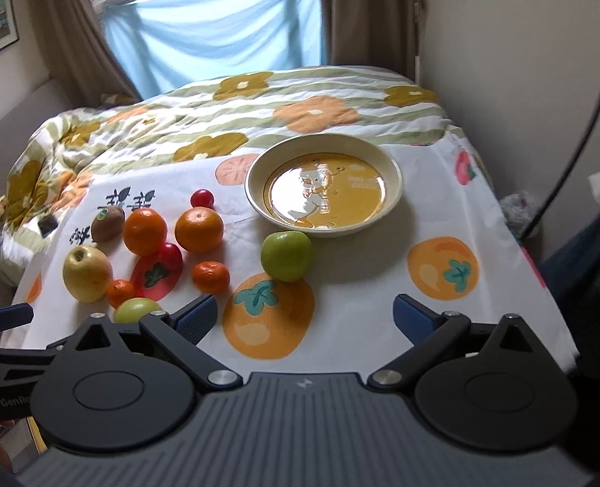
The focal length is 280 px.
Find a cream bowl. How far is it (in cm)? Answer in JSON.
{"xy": [282, 153], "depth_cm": 40.5}
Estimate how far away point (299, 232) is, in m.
0.28
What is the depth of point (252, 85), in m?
1.12
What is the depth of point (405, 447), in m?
0.04
